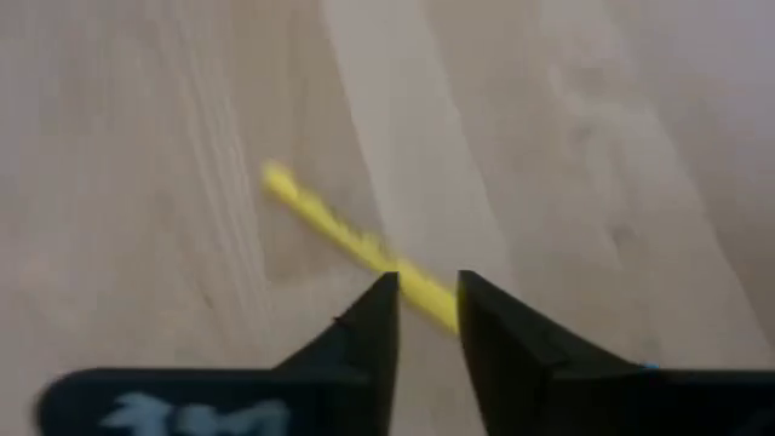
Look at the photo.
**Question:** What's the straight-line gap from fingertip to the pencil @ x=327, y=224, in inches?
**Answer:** Distance from the claw tips to the pencil @ x=327, y=224 is estimated at 2.3 inches.

